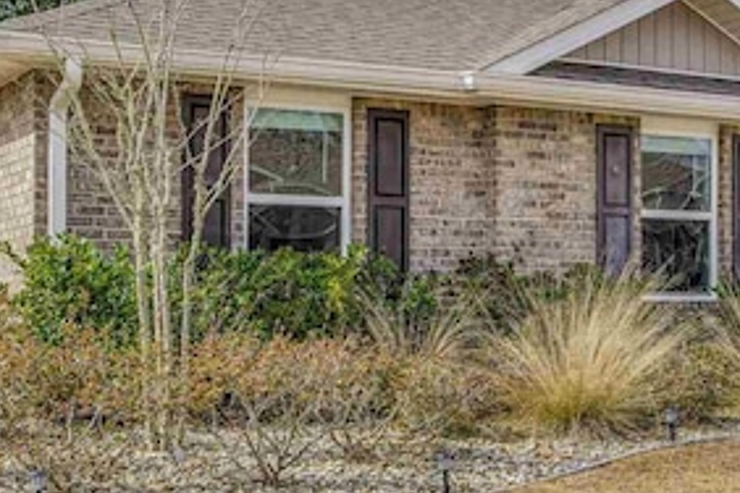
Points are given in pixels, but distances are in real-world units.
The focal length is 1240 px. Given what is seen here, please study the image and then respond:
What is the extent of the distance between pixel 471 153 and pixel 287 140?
5.51 feet

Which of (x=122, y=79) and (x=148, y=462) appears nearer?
(x=148, y=462)

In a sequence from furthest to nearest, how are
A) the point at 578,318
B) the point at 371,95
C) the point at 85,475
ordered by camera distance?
the point at 371,95, the point at 578,318, the point at 85,475

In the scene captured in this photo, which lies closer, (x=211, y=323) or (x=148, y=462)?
(x=148, y=462)

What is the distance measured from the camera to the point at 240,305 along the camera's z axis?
9.87 meters

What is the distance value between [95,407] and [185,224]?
146 inches

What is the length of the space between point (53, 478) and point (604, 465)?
3.19 m

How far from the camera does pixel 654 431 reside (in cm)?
874

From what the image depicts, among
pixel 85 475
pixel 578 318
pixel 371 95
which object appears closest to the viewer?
pixel 85 475

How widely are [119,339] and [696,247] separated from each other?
5.75m

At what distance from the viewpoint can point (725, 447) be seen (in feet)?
26.6

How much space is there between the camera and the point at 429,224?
442 inches

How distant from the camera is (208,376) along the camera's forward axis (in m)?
7.81

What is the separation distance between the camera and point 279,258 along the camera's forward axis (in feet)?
33.4

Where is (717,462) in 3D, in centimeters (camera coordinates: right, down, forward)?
(217, 135, 751)

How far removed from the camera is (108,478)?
6.93 meters

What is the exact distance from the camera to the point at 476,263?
11.0m

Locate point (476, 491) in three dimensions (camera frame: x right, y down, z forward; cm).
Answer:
(59, 137, 687)

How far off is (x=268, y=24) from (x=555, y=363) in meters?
4.24

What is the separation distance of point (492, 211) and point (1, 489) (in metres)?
5.58

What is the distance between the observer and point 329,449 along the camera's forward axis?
787 cm

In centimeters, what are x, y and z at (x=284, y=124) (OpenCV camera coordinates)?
(-71, -103, 1095)

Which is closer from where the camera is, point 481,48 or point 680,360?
point 680,360
